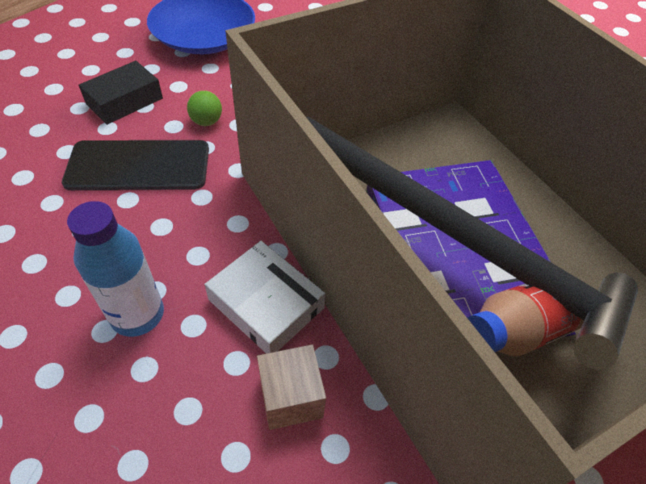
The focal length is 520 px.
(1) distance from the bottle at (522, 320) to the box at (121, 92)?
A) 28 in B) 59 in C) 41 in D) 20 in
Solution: D) 20 in
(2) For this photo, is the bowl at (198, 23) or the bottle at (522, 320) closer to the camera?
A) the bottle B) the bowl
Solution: A) the bottle
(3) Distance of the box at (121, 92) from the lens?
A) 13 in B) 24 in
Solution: B) 24 in
